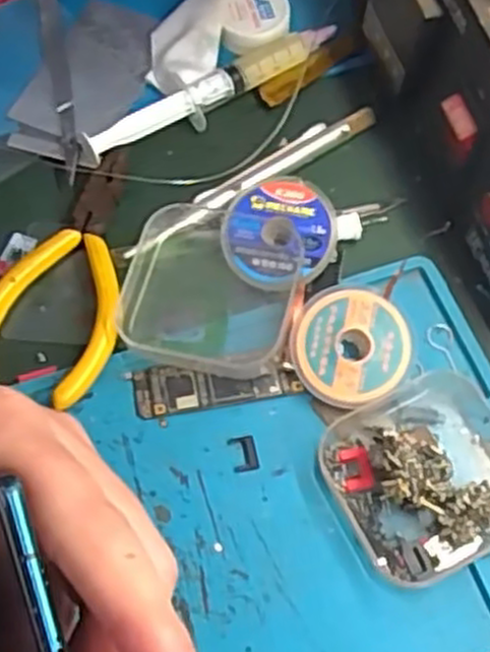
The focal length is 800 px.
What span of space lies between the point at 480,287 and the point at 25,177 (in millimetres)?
193

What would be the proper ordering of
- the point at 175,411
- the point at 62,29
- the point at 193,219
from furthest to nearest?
the point at 62,29
the point at 193,219
the point at 175,411

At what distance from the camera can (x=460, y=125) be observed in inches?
11.40

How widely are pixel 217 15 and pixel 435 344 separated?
7.11 inches

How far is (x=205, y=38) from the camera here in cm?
35.9

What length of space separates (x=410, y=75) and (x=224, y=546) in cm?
19.6

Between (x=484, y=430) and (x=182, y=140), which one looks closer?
(x=484, y=430)

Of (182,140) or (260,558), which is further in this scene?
(182,140)

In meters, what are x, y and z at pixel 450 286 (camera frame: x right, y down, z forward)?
(0.084, -0.016, 0.323)

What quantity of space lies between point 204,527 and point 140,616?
0.11 metres

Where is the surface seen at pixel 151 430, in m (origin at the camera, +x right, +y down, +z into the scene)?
(-0.034, 0.038, 0.291)

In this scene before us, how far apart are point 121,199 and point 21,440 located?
16.3cm

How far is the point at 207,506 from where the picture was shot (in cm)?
28.0

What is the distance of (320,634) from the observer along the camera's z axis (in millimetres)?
261

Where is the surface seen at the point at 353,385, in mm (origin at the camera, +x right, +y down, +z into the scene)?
(39, 22, 289)

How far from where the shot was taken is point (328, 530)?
0.28m

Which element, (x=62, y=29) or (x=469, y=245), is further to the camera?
(x=62, y=29)

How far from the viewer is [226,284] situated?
0.32m

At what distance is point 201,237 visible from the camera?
0.33 meters

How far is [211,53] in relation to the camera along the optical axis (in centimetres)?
36.0

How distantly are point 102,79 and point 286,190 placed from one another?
4.22 inches

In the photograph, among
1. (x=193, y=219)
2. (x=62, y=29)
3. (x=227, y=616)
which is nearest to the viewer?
(x=227, y=616)

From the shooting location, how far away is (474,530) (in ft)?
0.86
